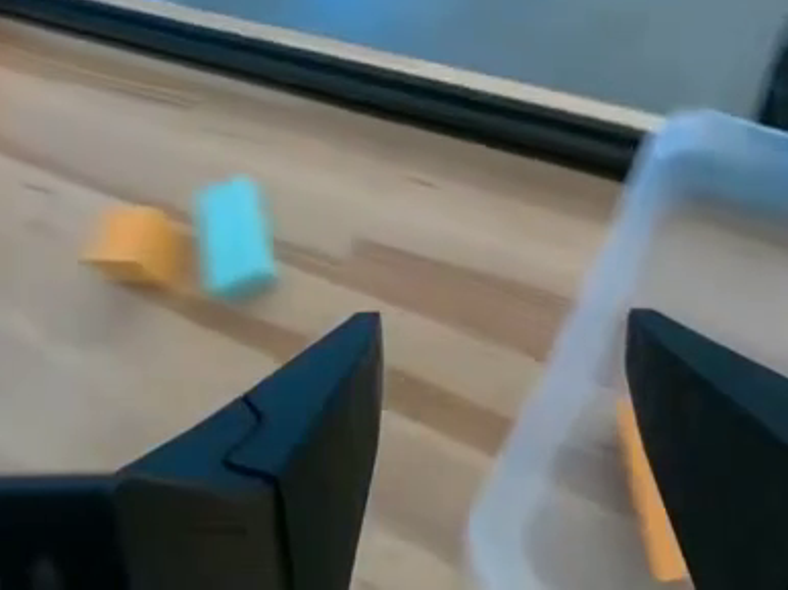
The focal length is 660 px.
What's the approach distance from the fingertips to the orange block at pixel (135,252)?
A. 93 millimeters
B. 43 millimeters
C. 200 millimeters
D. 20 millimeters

C

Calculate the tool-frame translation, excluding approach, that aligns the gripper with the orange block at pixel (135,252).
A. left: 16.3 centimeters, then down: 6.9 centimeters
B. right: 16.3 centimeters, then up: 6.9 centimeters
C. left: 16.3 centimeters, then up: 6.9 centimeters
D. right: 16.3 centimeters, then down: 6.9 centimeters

A

